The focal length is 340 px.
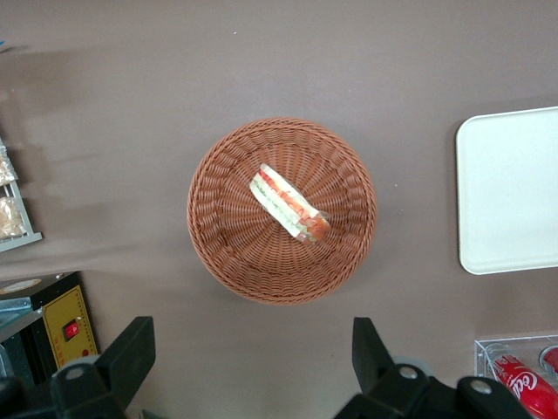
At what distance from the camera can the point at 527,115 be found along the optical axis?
0.538m

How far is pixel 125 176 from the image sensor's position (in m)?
0.573

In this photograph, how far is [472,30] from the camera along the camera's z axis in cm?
52.1

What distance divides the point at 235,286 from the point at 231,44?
0.386 meters

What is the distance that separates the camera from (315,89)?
0.542 metres

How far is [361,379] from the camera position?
131 millimetres

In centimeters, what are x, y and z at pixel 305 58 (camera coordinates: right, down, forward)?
(3.8, -24.6, 53.4)

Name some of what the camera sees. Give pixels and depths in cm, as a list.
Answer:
- basket (235, 236): 57.4 cm

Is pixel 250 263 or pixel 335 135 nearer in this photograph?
pixel 335 135

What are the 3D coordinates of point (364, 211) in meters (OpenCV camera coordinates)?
(0.128, -0.004, 0.526)

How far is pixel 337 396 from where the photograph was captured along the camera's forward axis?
63.3 centimetres

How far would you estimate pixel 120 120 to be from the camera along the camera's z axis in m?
0.558

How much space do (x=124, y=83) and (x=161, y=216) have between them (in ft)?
0.737

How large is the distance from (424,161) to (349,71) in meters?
0.192

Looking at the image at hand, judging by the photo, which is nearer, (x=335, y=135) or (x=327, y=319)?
(x=335, y=135)

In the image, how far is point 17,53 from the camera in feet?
1.786

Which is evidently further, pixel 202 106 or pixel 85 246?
pixel 85 246

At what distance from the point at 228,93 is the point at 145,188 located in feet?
0.701
